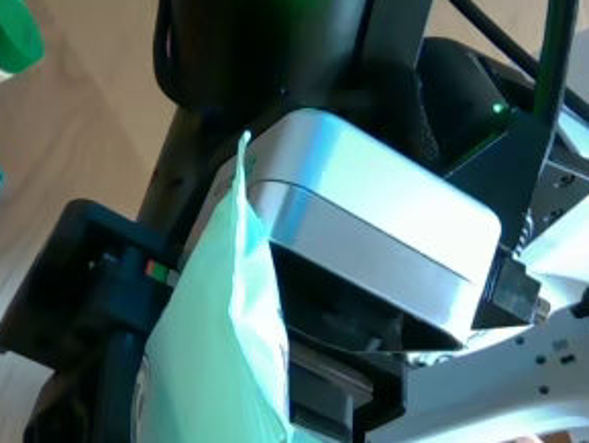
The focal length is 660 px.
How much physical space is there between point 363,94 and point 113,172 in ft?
2.145

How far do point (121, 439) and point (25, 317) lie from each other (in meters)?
0.051

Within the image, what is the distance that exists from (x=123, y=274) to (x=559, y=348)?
0.341m

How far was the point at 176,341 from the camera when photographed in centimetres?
8.2

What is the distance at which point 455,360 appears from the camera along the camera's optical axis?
1.402ft

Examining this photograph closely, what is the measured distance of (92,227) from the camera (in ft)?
0.475

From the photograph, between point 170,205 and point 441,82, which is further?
point 441,82

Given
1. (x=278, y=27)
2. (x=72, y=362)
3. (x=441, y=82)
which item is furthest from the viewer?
(x=441, y=82)

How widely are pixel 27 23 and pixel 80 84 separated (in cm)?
32.8

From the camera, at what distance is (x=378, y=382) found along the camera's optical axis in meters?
0.175

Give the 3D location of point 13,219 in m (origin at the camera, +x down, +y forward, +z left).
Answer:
(-0.003, 0.525, 0.233)

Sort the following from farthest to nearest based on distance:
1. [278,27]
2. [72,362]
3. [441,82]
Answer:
[441,82] > [278,27] > [72,362]

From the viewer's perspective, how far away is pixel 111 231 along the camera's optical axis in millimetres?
148

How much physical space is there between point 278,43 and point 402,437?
11.88 inches

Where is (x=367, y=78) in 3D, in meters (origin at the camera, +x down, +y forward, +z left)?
(-0.039, 0.194, -0.019)

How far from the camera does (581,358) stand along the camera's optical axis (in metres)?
0.404

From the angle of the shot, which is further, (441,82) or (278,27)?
(441,82)

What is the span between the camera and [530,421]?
0.401 meters

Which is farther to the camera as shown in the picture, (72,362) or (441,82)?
(441,82)

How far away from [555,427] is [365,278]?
0.339m

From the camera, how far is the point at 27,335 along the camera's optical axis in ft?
0.516

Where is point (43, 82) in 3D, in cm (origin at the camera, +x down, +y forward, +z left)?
(-15.2, 70.7, 27.4)

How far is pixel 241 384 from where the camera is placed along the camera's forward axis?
0.074 metres
